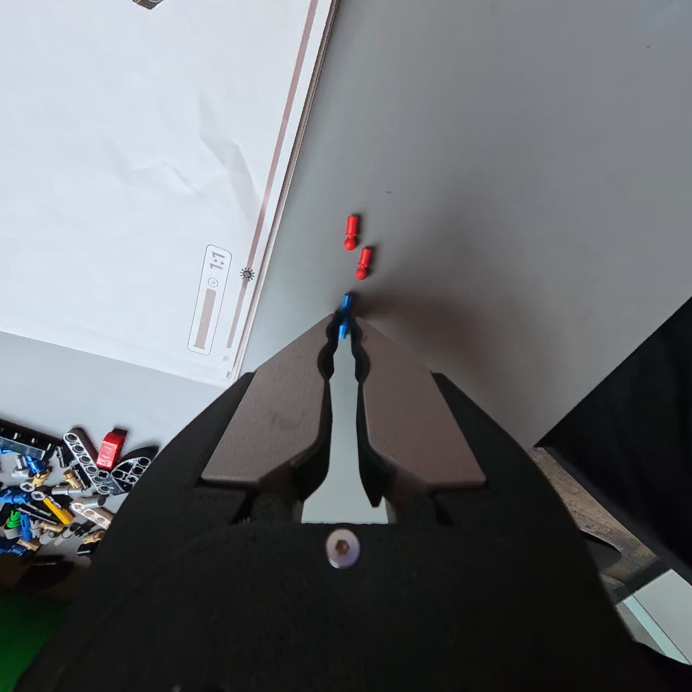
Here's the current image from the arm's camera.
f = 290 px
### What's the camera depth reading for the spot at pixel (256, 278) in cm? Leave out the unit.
13.9

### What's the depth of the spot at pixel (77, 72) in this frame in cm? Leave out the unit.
10.3

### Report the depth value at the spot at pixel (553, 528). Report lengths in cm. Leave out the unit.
5.6

